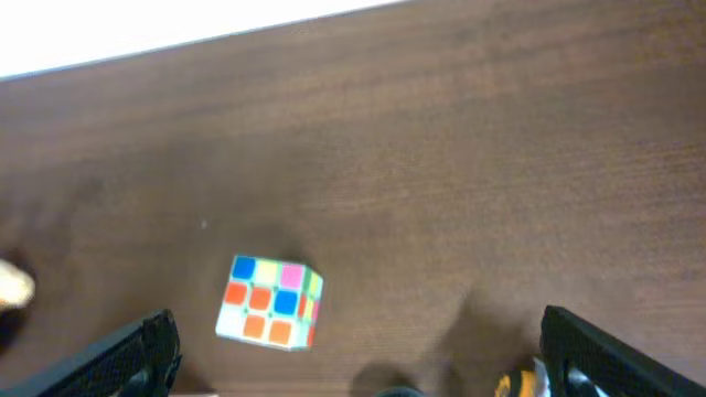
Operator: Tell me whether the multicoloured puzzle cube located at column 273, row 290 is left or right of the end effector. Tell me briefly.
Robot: Pretty sure it's left.
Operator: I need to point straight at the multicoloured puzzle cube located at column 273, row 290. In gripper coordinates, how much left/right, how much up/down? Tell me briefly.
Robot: Shift 5.5 cm to the left and 9.4 cm down.
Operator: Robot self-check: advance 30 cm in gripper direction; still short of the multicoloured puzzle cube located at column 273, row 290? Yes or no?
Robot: No
